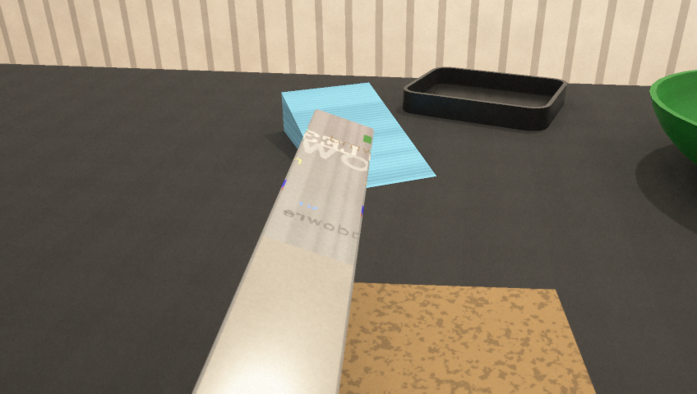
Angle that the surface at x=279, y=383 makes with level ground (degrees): 19
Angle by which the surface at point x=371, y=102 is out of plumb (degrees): 76
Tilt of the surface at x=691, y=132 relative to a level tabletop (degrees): 68
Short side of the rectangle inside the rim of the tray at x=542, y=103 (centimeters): 7.2
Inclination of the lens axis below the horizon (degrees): 26
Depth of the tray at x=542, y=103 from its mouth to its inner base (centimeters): 1.2
